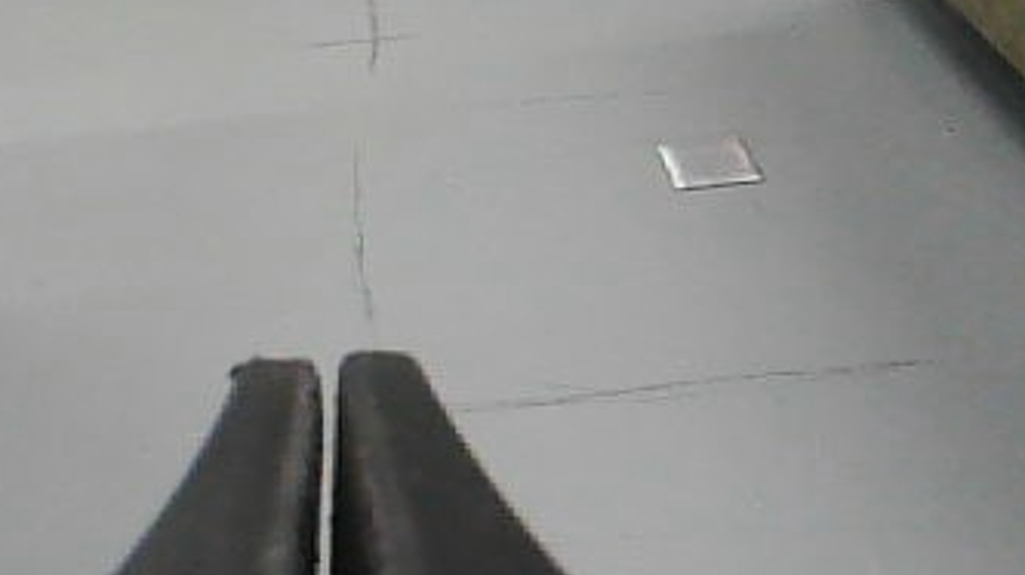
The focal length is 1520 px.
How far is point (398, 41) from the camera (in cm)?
250.9
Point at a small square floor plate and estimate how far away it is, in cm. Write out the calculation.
Location: (715, 161)
Endpoints: (667, 167), (753, 158)
Size in the image = sqrt((753 - 667)^2 + (167 - 158)^2) = 86 px
True size: about 11.3 cm
Depth = focal length * true size / size in the image = 1520 * 11.3 / 86 = 199.7 cm
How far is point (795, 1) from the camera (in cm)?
244.6
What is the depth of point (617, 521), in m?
1.447
